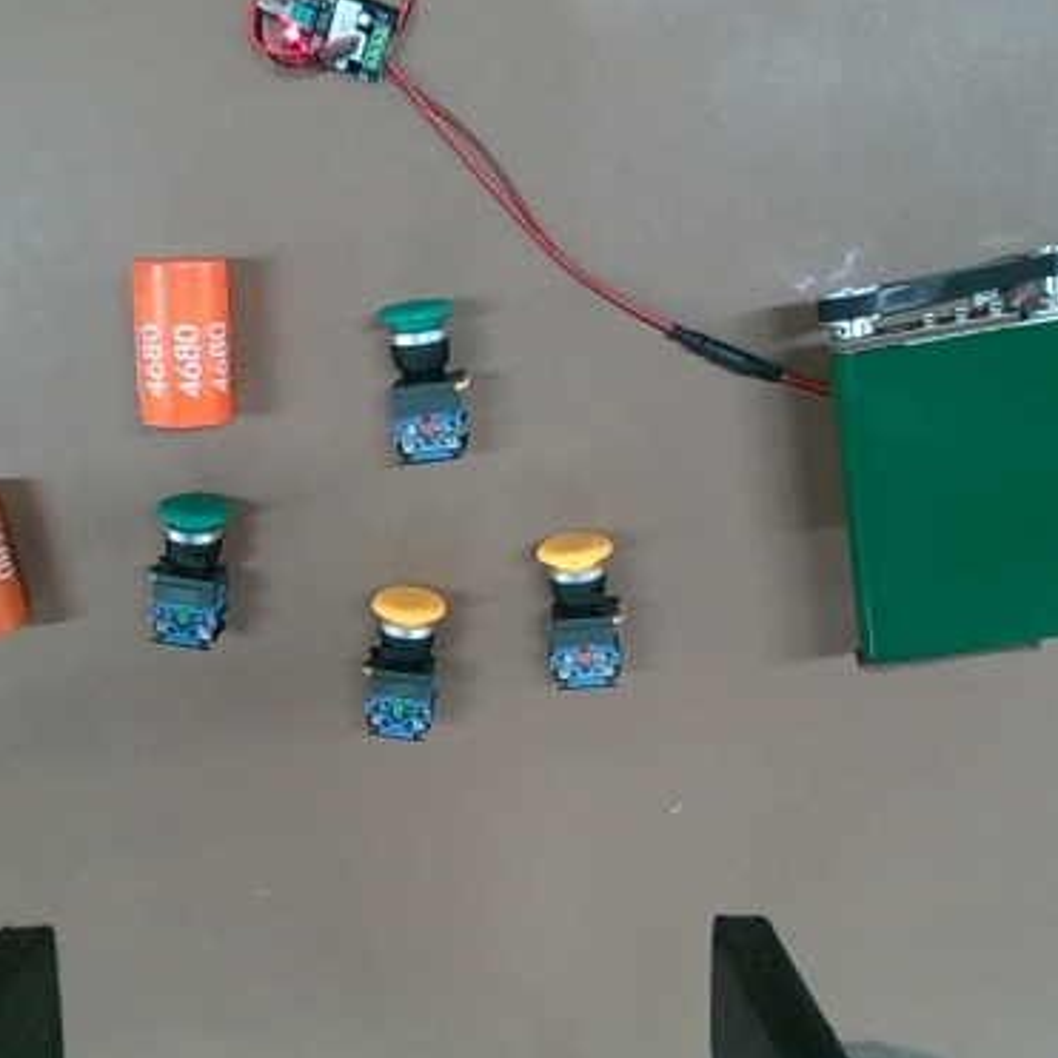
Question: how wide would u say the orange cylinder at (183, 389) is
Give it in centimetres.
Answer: Somewhere near 4.4 centimetres.

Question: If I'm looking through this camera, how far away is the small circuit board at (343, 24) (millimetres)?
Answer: Roughly 520 millimetres from the viewpoint.

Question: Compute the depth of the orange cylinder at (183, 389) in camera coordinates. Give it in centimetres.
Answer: It's 54.1 centimetres away.

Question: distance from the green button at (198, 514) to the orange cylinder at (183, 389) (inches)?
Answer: approx 2.7 inches

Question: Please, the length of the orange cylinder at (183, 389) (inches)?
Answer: It's 3.1 inches long.

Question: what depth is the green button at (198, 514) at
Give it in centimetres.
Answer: The depth is 57.4 centimetres.

